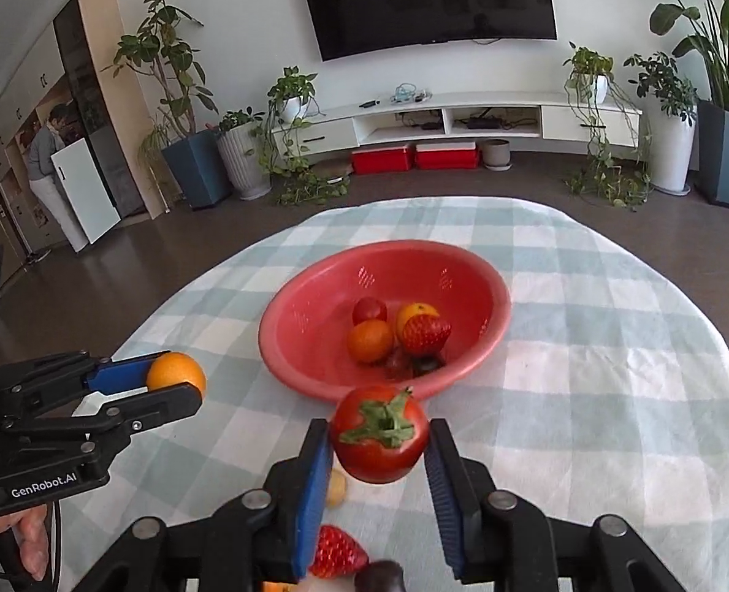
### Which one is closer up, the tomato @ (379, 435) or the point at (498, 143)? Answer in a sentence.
Depth-wise, of the tomato @ (379, 435) and the point at (498, 143), the nearer is the tomato @ (379, 435).

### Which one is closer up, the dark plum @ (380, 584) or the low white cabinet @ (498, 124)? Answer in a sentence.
Depth-wise, of the dark plum @ (380, 584) and the low white cabinet @ (498, 124), the nearer is the dark plum.

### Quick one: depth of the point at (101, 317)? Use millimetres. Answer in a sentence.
The point at (101, 317) sits 1670 mm from the camera.

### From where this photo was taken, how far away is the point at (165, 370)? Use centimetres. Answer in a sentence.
Seen from the camera, the point at (165, 370) lies at a depth of 18.1 cm.

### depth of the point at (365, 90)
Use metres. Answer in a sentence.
In camera coordinates, the point at (365, 90) has a depth of 2.061 m.

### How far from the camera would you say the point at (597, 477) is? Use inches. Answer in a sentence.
The point at (597, 477) is at a depth of 7.3 in.

